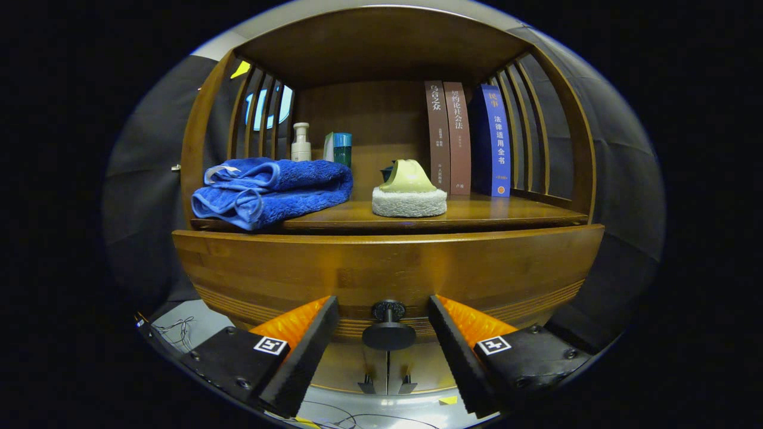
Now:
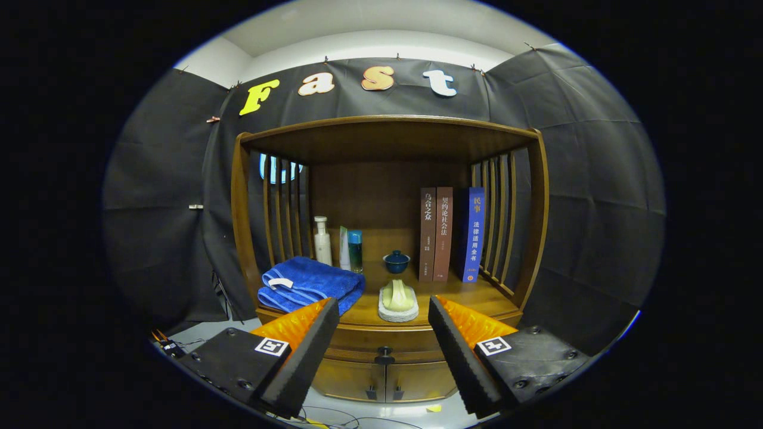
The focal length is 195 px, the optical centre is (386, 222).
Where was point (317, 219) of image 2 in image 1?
[297, 125]
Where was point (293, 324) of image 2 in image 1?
on the gripper
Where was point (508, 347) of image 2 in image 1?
on the gripper
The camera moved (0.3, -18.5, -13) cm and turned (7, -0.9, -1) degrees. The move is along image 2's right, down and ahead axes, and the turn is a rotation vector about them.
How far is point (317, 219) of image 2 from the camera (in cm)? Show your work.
In image 1: (297, 125)
Lens distortion: too large to triangulate
Depth by eye ≈ 49.2 cm
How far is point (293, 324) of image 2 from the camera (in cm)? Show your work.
In image 1: it moves with the camera, so can't triangulate
Depth by eye ≈ 9.2 cm
